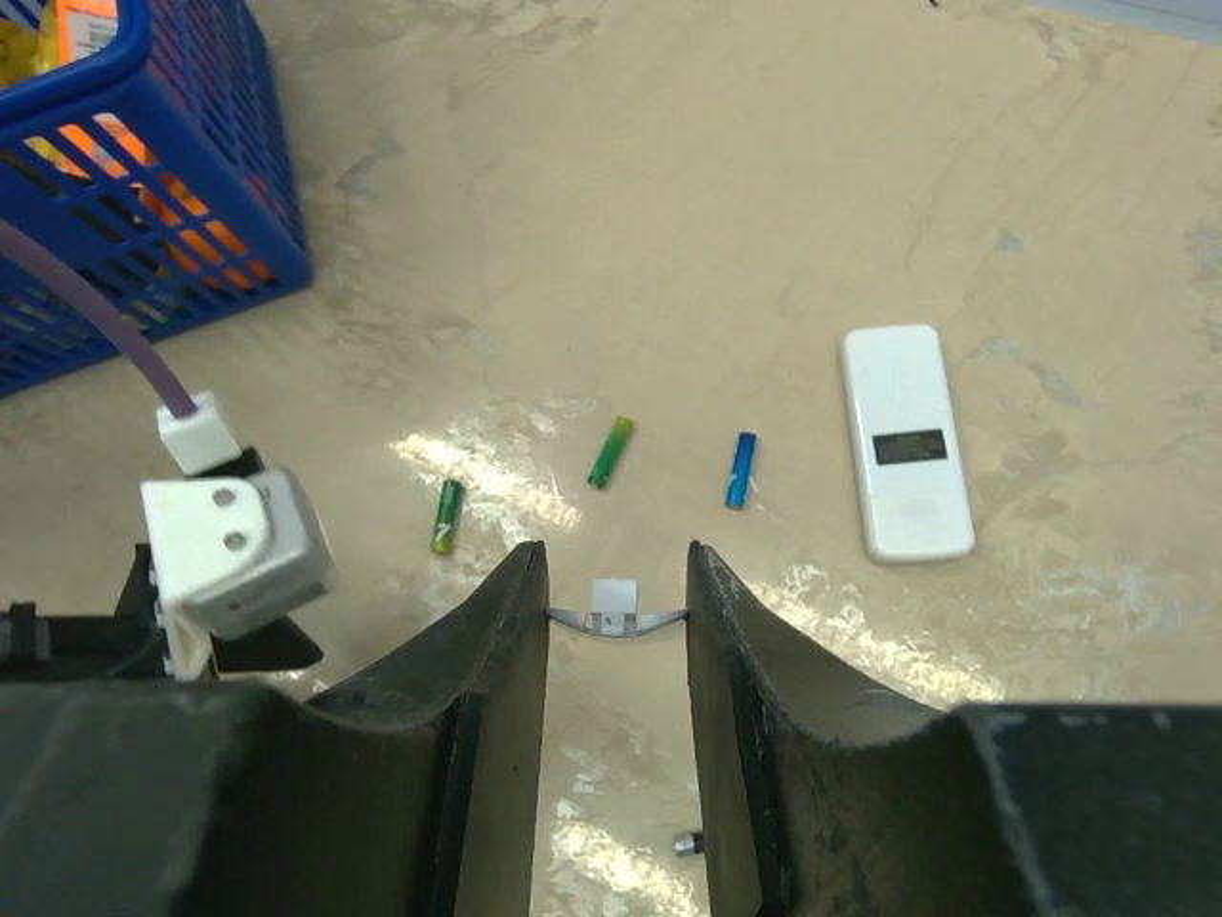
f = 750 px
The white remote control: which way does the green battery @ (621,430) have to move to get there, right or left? Right
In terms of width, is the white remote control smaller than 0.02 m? Nope
